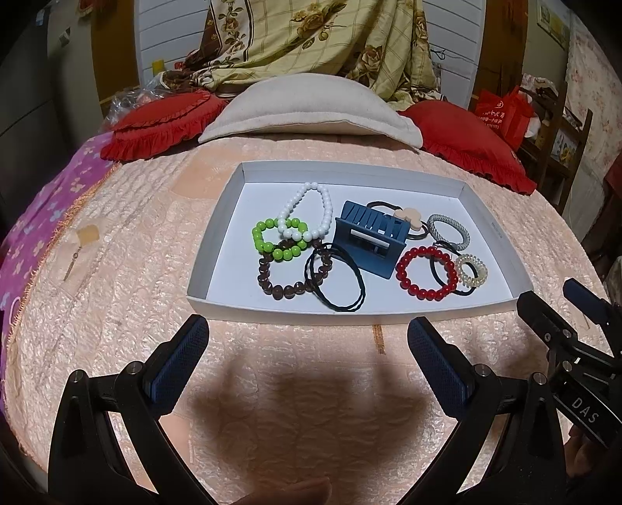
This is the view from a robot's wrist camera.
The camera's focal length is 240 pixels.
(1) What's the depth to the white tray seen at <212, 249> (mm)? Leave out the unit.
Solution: 214
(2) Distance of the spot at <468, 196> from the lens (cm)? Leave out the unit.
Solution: 29.6
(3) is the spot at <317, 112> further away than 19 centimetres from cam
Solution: yes
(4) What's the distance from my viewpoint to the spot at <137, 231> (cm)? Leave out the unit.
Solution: 23.5
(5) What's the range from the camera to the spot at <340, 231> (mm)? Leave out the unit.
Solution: 209
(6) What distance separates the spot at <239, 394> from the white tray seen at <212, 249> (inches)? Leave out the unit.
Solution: 5.2
